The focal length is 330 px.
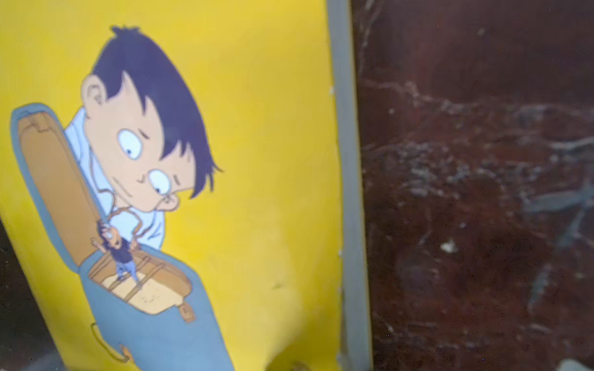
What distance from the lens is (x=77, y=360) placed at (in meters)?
0.14

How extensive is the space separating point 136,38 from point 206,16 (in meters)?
0.02

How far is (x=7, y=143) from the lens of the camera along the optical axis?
11.9 cm

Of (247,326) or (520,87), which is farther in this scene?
(247,326)

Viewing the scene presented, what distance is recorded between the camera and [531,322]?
6.9 cm

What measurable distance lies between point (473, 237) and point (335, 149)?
37 millimetres

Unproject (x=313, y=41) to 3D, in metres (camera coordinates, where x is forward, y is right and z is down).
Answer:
(0.063, 0.003, -0.025)

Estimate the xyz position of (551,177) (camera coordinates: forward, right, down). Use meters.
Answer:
(0.061, 0.050, -0.001)

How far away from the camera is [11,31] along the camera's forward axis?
0.10 m

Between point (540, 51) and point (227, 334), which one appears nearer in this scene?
point (540, 51)

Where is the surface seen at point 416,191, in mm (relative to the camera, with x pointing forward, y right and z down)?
(73, 28, 1)

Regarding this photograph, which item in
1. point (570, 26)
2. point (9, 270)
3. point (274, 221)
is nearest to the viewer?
point (570, 26)

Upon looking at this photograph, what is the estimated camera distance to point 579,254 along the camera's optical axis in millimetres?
62

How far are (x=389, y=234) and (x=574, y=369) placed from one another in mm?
50

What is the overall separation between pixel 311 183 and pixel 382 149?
0.74 inches

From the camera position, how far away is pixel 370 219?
3.16 inches

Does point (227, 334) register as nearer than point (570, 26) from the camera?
No

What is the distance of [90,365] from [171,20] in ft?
0.45

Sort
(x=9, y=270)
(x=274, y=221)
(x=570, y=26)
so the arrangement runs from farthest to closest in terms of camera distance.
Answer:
(x=9, y=270) > (x=274, y=221) > (x=570, y=26)

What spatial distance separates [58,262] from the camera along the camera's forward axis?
0.414ft

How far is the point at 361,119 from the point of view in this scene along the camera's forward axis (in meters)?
0.07

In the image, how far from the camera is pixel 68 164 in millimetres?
106

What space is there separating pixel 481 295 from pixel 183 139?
7.9 cm
